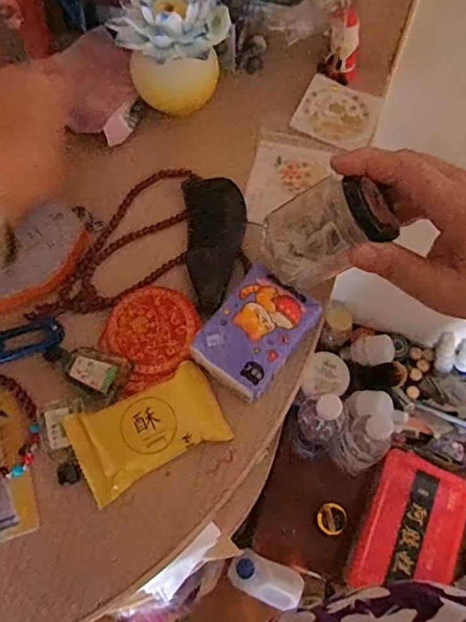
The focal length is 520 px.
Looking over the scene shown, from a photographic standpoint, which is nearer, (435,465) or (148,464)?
(148,464)

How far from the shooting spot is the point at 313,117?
1.385 feet

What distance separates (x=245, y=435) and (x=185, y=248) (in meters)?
0.137

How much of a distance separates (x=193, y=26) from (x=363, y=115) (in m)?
0.155

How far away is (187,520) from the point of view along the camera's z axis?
0.303 meters

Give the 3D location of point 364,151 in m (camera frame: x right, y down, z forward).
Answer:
(0.072, -0.087, 0.283)

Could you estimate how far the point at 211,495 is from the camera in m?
0.308

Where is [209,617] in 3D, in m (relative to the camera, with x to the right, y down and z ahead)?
(-0.054, 0.706, 1.191)

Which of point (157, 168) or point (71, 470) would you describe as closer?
point (71, 470)

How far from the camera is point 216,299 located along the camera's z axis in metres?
0.349

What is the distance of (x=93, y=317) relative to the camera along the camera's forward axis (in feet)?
1.125

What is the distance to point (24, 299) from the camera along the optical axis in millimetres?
347

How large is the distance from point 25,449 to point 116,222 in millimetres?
170

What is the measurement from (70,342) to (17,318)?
0.136 feet

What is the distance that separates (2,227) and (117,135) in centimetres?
15.5

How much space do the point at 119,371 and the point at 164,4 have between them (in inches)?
9.91

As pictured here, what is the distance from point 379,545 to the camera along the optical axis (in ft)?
2.460

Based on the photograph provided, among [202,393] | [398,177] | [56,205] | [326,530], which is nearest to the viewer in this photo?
[398,177]

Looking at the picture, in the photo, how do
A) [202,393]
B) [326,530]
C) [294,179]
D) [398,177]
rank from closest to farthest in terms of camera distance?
1. [398,177]
2. [202,393]
3. [294,179]
4. [326,530]

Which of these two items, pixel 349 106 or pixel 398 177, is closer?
pixel 398 177

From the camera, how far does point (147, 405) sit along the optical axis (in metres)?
0.304

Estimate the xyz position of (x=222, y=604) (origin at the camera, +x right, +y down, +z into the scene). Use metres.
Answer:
(-0.025, 0.692, 1.218)

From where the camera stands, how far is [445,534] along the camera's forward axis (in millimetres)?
715
